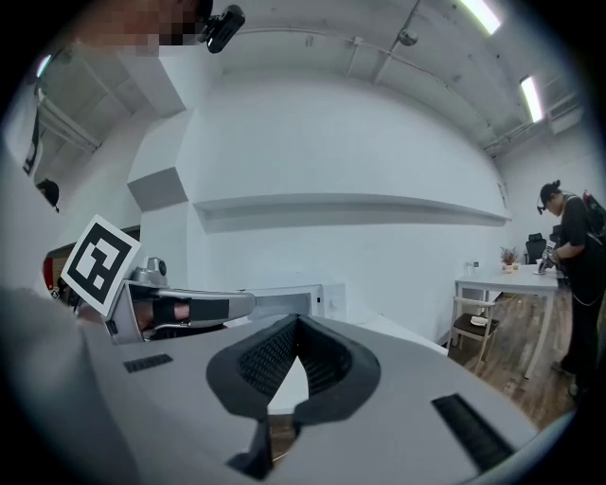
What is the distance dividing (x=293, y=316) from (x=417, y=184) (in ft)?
4.103

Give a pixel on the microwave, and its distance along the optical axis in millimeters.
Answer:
(308,300), 610 millimeters

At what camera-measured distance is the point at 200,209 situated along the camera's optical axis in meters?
0.757

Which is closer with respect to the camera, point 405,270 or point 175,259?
point 175,259

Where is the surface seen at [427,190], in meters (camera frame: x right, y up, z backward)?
(0.976, 0.391, -0.871)

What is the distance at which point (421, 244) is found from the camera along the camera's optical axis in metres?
0.963

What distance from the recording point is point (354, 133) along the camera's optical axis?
0.851m

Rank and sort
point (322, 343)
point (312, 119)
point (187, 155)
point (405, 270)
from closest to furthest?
point (322, 343) < point (187, 155) < point (312, 119) < point (405, 270)

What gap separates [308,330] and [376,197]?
95.4 cm

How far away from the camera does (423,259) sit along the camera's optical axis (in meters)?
0.950

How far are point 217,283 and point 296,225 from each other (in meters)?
0.613

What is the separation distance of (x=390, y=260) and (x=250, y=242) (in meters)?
0.952

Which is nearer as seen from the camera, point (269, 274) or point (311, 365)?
point (311, 365)

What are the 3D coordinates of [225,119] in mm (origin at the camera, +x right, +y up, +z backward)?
(-534, 850, -753)

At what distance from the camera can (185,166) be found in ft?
1.924

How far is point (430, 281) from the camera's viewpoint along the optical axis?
0.936 metres

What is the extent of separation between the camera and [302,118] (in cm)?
81.8

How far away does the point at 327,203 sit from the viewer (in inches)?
36.00
